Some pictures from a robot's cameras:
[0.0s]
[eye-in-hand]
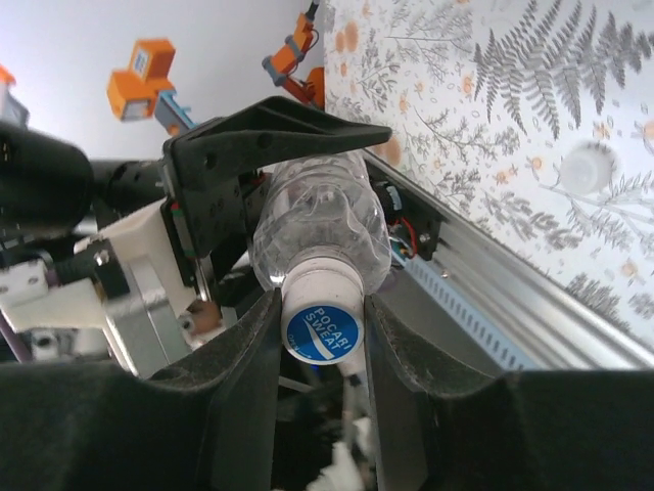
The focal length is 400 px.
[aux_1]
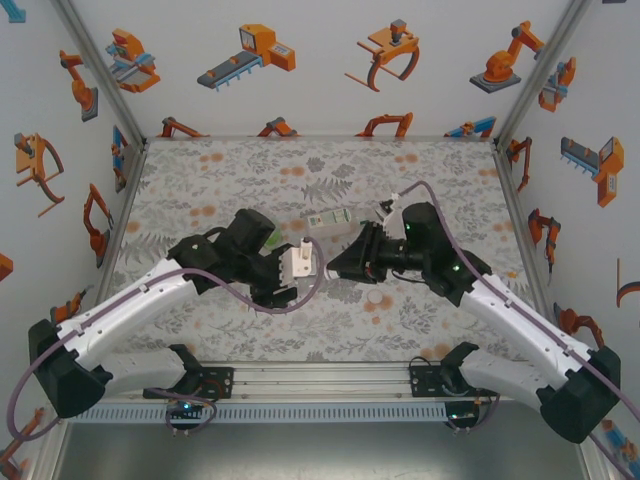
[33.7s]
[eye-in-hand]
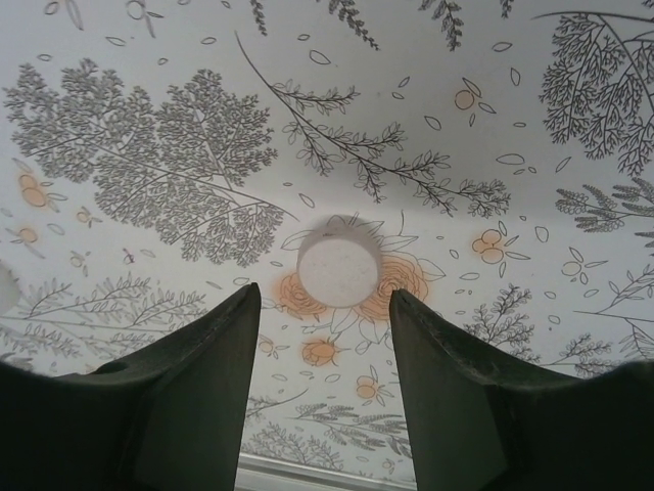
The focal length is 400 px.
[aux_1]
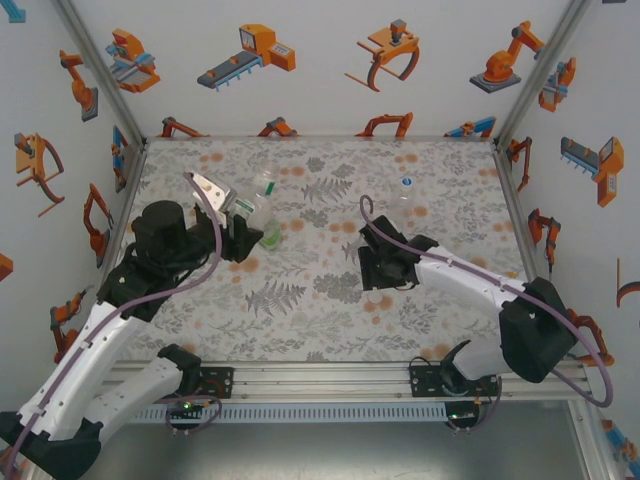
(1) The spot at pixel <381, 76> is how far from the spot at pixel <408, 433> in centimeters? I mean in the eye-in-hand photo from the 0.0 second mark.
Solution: 52.5 cm
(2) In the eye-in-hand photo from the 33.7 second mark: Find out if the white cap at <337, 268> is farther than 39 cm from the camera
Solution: No
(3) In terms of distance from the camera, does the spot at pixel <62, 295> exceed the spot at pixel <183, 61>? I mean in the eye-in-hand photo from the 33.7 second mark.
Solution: Yes
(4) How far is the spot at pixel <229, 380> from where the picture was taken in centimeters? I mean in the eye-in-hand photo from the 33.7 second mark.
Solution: 10.3 cm
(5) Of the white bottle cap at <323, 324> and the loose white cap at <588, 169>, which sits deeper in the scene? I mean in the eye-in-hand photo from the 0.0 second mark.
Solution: The loose white cap
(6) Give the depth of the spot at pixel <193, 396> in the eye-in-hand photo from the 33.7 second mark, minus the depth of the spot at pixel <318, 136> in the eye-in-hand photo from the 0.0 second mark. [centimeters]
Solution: -13.6 cm
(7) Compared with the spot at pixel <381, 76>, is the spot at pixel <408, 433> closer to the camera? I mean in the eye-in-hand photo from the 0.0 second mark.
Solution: Yes
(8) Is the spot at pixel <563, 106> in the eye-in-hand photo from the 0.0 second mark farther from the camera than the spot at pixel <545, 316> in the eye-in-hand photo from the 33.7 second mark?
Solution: Yes
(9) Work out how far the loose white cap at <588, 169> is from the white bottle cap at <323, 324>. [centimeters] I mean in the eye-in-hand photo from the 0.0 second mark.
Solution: 26.2 cm
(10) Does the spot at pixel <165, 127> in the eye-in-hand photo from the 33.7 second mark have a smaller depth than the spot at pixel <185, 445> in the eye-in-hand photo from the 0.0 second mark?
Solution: No
